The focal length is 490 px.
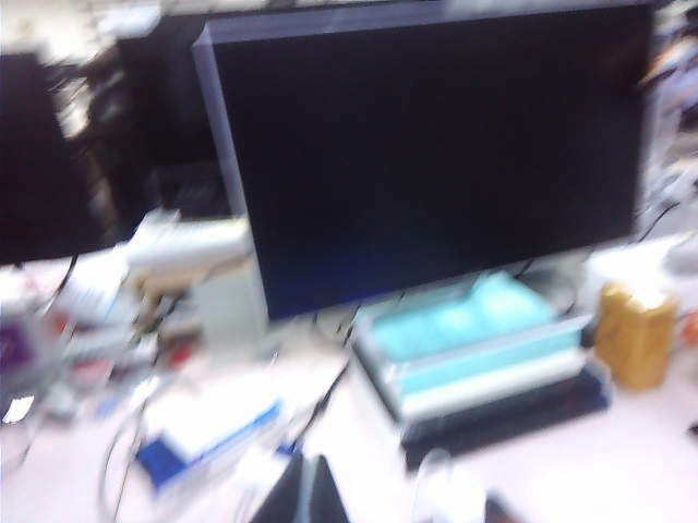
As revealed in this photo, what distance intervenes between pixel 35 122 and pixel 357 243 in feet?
1.770

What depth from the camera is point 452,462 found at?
59.3 centimetres

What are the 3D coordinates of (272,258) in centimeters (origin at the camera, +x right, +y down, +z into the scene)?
(-9.4, -0.5, 53.9)

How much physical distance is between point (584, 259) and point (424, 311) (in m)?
0.332

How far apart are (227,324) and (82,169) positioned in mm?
334

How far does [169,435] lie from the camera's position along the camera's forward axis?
655mm

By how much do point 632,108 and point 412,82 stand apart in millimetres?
299

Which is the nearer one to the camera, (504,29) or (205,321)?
(504,29)

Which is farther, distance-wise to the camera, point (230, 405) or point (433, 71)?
point (230, 405)

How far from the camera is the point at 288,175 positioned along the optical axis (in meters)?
0.512

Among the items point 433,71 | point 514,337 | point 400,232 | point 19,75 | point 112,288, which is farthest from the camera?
point 112,288

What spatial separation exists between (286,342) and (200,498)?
0.968 feet

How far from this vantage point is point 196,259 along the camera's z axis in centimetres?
85.9

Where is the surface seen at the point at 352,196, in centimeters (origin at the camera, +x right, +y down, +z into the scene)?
(-0.6, -7.3, 54.2)

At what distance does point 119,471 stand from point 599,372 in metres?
0.632

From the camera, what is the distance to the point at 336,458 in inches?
24.43

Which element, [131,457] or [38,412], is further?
[38,412]

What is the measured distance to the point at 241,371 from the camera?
0.806 meters

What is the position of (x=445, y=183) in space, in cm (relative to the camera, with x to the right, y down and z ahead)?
(10.1, -9.2, 57.3)

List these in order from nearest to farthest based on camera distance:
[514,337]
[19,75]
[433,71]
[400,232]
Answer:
[433,71], [400,232], [514,337], [19,75]

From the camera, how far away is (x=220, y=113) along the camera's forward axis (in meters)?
0.474

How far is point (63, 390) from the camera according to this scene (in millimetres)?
760

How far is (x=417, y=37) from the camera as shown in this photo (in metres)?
0.504
